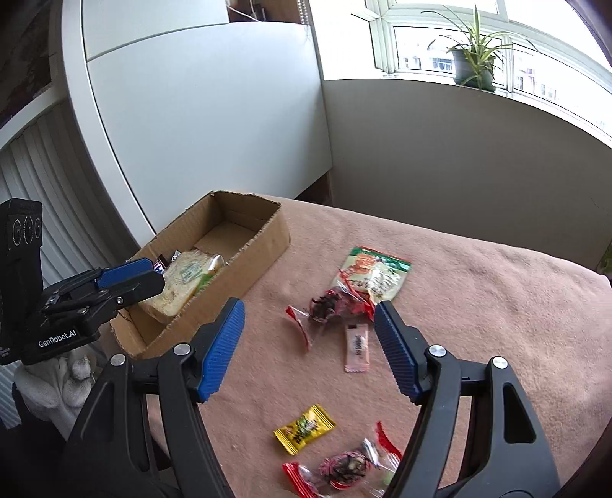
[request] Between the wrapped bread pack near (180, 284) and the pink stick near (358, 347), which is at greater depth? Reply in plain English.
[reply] Of the wrapped bread pack near (180, 284) and the pink stick near (358, 347), the more remote from the camera is the wrapped bread pack.
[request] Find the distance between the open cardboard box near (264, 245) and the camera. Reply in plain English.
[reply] The open cardboard box near (264, 245) lies at roughly 28.1 centimeters from the camera.
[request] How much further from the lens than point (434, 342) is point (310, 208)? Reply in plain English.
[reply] Point (310, 208) is more remote from the camera than point (434, 342) by 20.8 centimeters.
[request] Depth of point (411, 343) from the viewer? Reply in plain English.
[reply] The estimated depth of point (411, 343) from the camera is 7.8 centimeters.
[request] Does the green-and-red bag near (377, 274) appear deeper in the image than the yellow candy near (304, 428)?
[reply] Yep
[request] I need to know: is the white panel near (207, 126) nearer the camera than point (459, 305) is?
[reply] Nope
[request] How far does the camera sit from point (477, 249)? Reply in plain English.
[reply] Point (477, 249) is at a depth of 25.9 centimeters.
